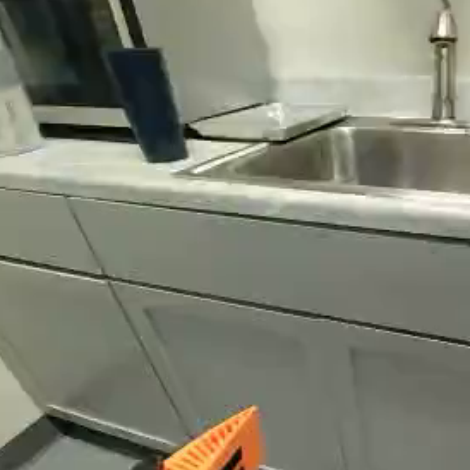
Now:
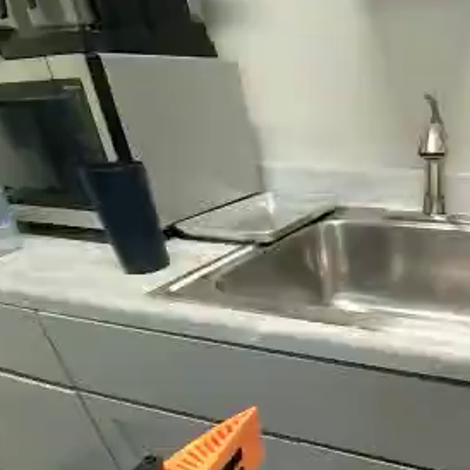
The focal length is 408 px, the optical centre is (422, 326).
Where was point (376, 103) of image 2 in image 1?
[385, 3]
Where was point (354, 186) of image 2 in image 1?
[362, 94]
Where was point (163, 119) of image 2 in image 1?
[175, 12]
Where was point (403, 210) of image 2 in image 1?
[412, 117]
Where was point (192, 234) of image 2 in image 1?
[207, 134]
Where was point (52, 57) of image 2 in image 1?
out of view
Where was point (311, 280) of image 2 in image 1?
hidden
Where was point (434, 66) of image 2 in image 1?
out of view
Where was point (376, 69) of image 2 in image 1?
out of view
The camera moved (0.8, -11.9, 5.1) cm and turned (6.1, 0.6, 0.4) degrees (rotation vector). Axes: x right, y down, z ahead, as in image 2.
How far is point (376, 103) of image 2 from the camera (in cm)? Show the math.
In image 1: (385, 3)
Lens distortion: too large to triangulate
Depth: about 95.2 cm
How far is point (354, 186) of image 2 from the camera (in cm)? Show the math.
In image 1: (362, 94)
Lens distortion: small
With the camera's turn undone = (362, 94) rotated by (-6.1, -0.6, -0.4) degrees = (359, 148)
Parallax in y = 148 - 186 = -38 px
Pixels from centre = 148 - 326 = -178 px
Depth = (focal length * move down - pixels from centre * move ahead) / parallax = (408 * (-11.9) - (-178) * 5.1) / (-38) = (-4855.2 - (-907.8)) / (-38) = -3947.4 / (-38) = 103.9 cm
